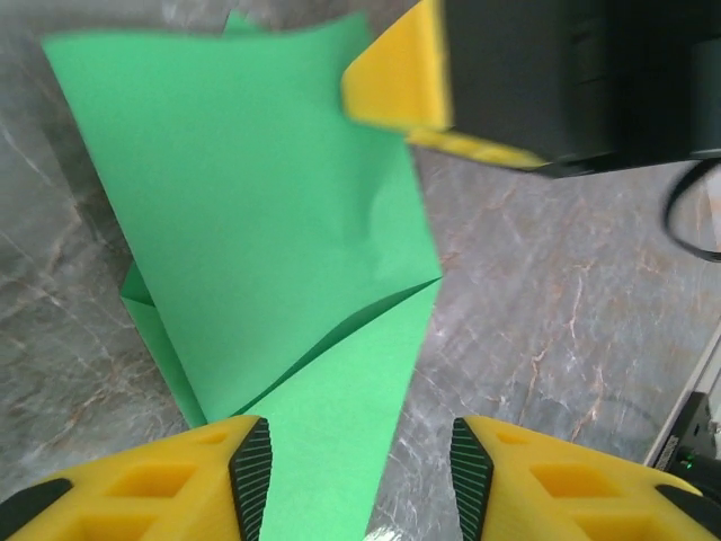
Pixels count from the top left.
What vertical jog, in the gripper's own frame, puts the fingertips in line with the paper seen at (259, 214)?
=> 0.028 metres up
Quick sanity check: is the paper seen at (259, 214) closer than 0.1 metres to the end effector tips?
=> yes
